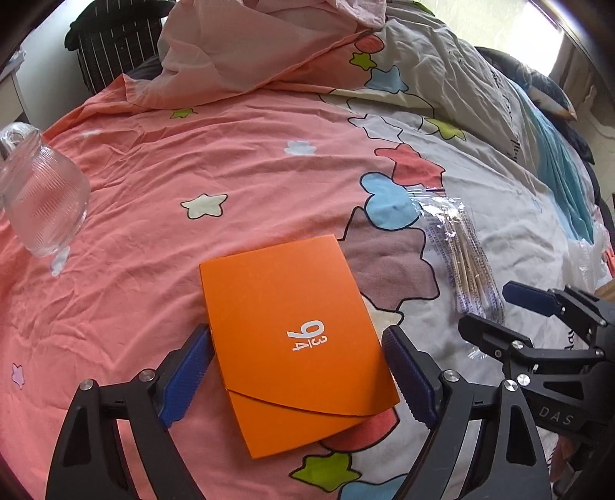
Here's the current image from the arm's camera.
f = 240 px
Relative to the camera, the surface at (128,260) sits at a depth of 5.3 inches.
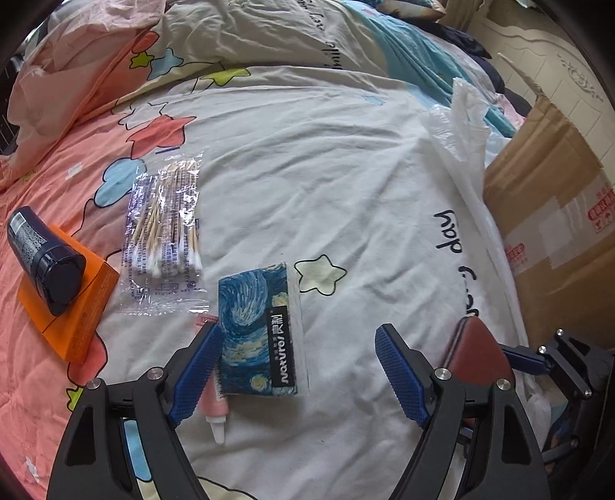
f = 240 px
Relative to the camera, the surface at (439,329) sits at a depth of 5.6 inches.
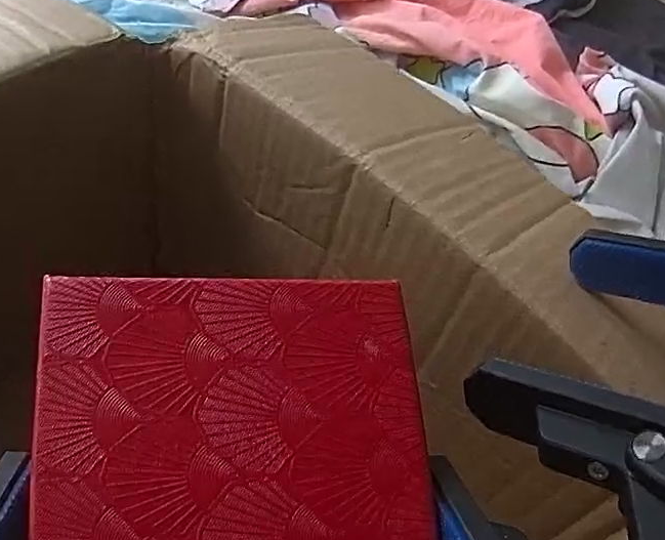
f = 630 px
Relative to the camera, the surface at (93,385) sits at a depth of 3.7 inches.
